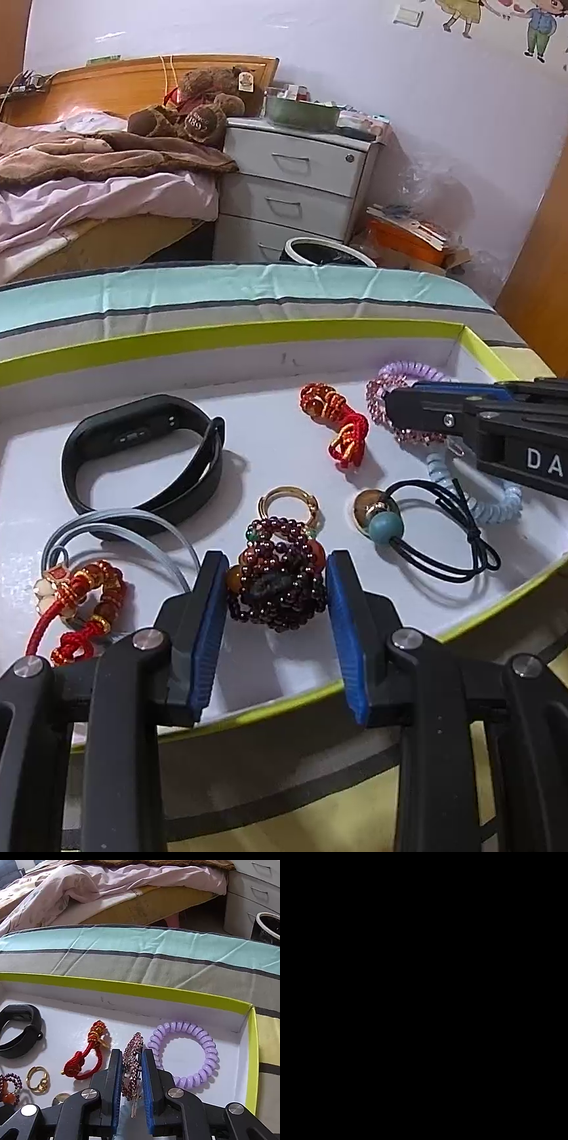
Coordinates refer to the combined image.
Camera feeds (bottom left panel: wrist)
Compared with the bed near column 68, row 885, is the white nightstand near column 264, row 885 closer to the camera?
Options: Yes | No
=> No
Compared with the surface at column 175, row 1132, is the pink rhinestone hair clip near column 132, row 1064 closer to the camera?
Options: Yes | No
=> No
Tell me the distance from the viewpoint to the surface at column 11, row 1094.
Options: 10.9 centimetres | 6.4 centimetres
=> 10.9 centimetres
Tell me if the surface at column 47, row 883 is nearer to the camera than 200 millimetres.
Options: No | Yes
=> No
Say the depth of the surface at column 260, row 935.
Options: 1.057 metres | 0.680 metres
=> 0.680 metres
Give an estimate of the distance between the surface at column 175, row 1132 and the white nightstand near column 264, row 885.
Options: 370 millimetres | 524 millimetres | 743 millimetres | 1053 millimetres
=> 1053 millimetres
